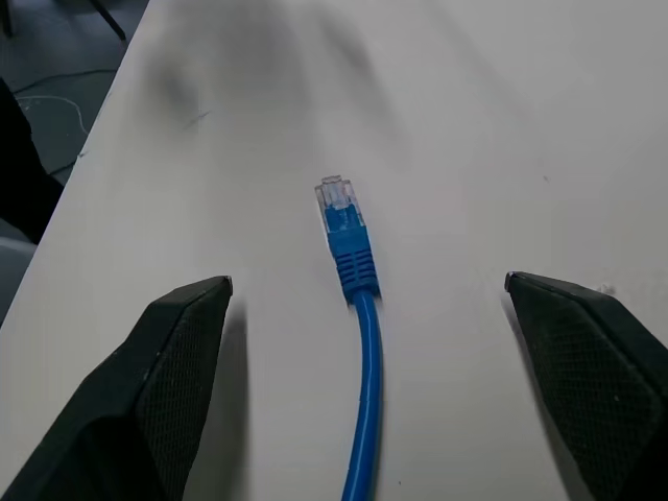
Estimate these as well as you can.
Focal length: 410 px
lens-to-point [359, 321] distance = 10.5 centimeters.
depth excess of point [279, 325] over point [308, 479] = 2.3 centimeters.
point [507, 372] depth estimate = 9.7 centimeters.
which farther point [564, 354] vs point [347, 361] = Point [347, 361].
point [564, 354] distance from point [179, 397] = 6.9 centimeters.
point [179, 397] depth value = 6.9 centimeters.
